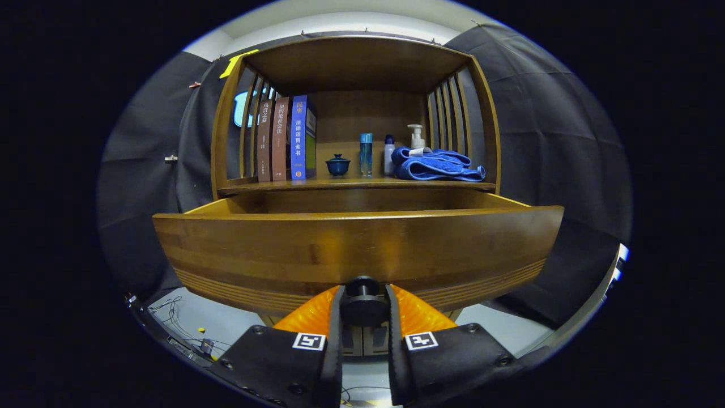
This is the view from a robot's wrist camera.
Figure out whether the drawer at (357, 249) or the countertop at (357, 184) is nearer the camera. It's the drawer.
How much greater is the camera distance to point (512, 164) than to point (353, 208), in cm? I'd say 31.3 cm.
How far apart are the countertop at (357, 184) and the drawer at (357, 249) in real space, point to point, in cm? I get 17.8 cm.
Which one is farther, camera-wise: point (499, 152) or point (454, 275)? Point (499, 152) is the more distant one.
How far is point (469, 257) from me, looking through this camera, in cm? Close to 13.3 cm.
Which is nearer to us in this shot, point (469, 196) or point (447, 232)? I'd say point (447, 232).
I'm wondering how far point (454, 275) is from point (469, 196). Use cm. About 23.0 cm, straight-line.
